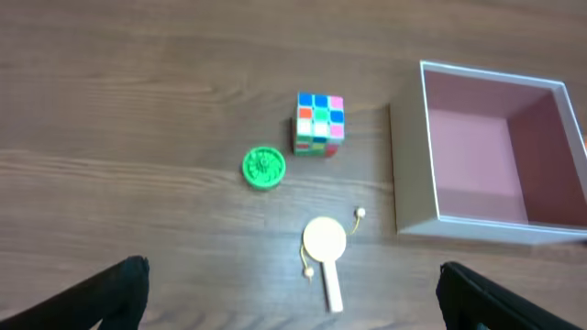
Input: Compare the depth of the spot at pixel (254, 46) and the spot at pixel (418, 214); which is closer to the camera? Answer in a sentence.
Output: Of the spot at pixel (254, 46) and the spot at pixel (418, 214), the camera is closer to the spot at pixel (418, 214).
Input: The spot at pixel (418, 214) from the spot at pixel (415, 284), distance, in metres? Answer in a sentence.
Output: Measured point to point, the spot at pixel (418, 214) and the spot at pixel (415, 284) are 0.092m apart.
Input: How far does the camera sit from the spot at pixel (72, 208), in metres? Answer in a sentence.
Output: From where the picture was taken, the spot at pixel (72, 208) is about 0.332m away.
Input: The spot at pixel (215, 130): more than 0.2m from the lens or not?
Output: yes
